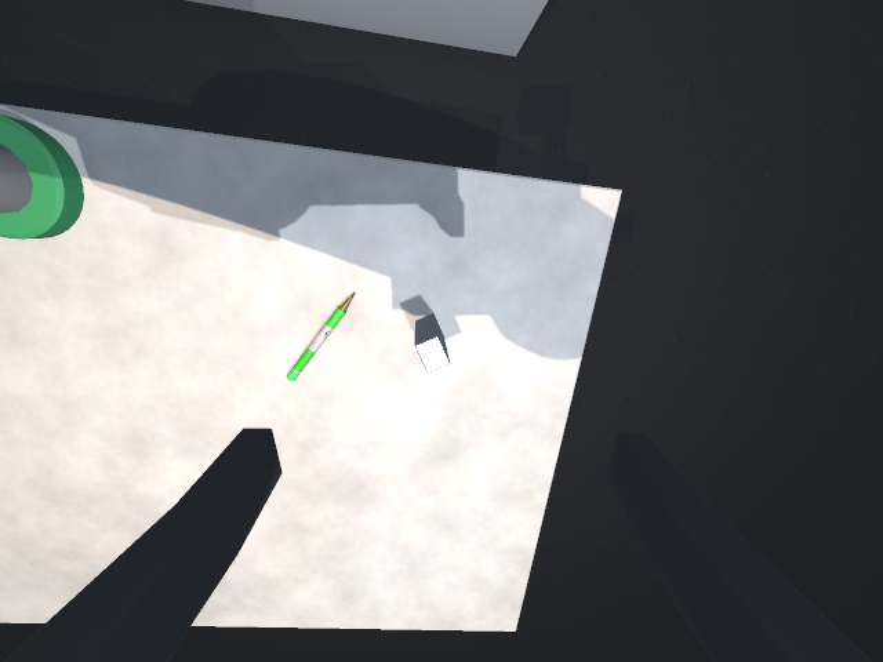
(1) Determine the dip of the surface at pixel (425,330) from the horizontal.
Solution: 90°
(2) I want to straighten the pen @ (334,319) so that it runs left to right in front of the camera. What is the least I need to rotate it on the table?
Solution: 51°
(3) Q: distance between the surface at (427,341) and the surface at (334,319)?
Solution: 105 mm
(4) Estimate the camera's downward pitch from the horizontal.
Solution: 73°
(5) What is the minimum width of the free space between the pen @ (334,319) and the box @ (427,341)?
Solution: 60 mm
